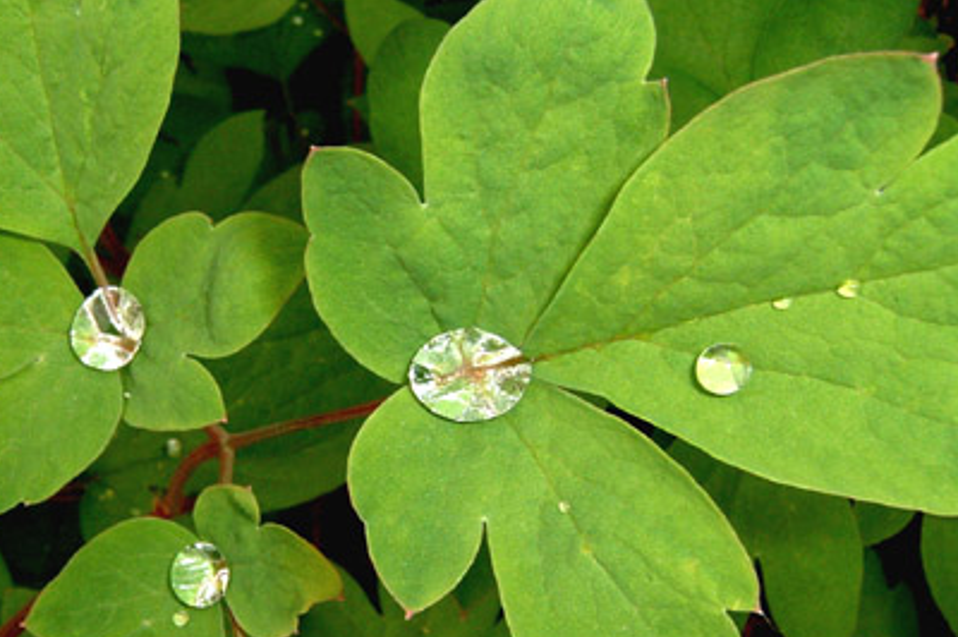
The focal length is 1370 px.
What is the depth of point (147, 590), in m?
0.091
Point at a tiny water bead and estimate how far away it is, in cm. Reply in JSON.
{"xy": [468, 374], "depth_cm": 8.5}
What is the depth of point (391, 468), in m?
0.082
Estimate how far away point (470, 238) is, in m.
0.082
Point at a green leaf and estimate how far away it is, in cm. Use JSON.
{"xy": [571, 556], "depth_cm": 8.1}
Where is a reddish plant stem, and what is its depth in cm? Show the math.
Position in the image: (243, 441)
Edges: (156, 504), (382, 401)
Size in pixels = √((382 - 156)² + (504 - 401)²) = 248 px
Physical size ≈ 1.8 cm
Depth = focal length × physical size / size in pixels = 1370 × 1.8 / 248 = 9.9 cm
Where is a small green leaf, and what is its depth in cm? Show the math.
Position in the image: (264, 563)
Edges: (209, 489), (300, 614)
Size in pixels = √((300 - 209)² + (614 - 489)²) = 155 px
Physical size ≈ 1.0 cm
Depth = focal length × physical size / size in pixels = 1370 × 1.0 / 155 = 8.8 cm
